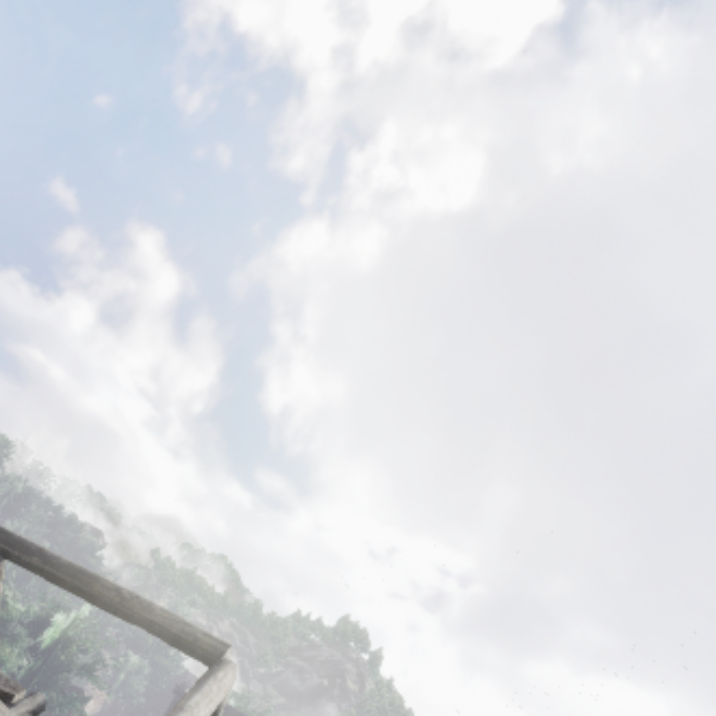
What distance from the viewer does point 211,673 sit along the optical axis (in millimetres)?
11902

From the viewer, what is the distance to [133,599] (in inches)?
507

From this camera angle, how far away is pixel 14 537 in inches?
530

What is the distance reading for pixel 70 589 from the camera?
1303cm
